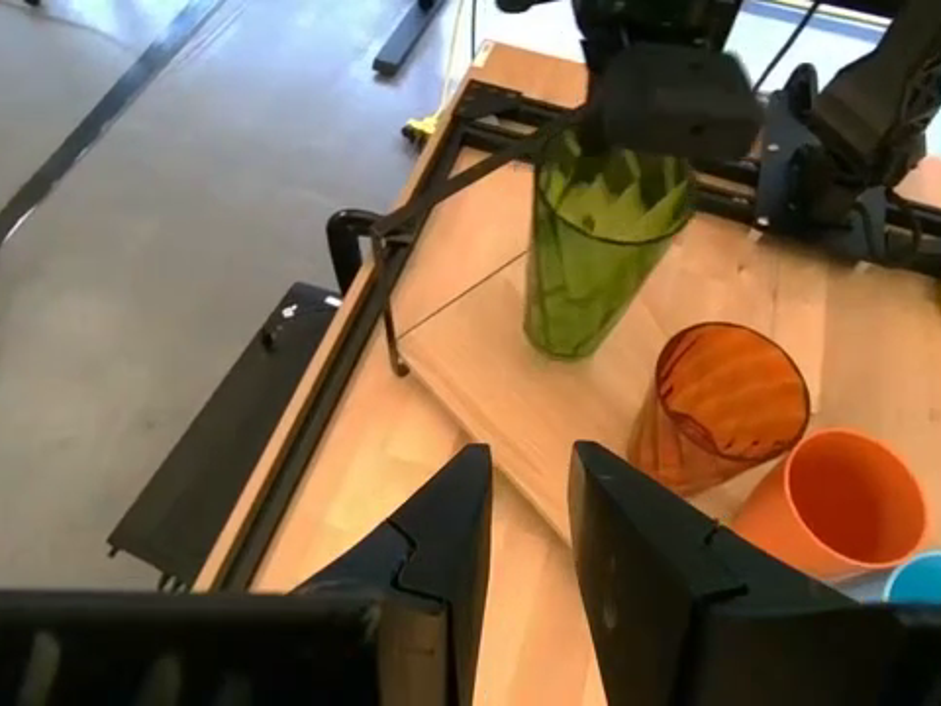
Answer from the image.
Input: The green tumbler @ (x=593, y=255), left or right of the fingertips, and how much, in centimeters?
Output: Close to 5.8 cm to the right.
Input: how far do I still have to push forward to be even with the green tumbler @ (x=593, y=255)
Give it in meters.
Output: 0.269 m ahead.
